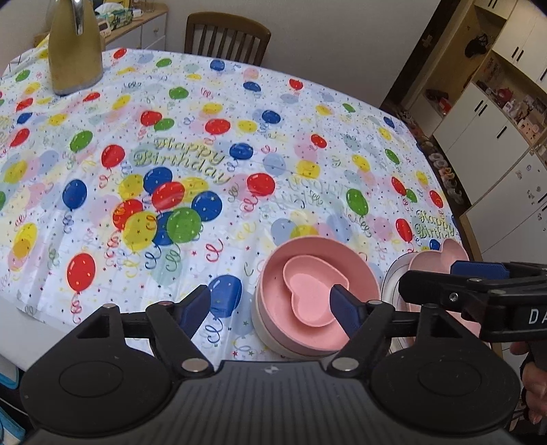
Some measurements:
**Question:** Need to know how much deeper the spot at (485,216) is than the spot at (216,424).
**Answer:** Approximately 149.7 cm.

**Question:** Is the spot at (155,74) in front of the spot at (270,48), as seen from the camera? Answer yes or no.
**Answer:** Yes

**Question:** Which object lies further away from the lens, the spot at (171,217) or the spot at (288,142)?
**Answer:** Looks like the spot at (288,142).

**Question:** I'd like to know the distance between the spot at (171,217) and the spot at (155,74).
**Answer:** Around 40.2 cm.

**Question:** How far is the spot at (283,308) from me, looking through this camera?
**Answer:** Roughly 23.4 cm from the viewpoint.

**Question:** Estimate how far the spot at (216,424) lies from the spot at (288,142) in the physical scene.
**Answer:** About 45.3 cm, straight-line.

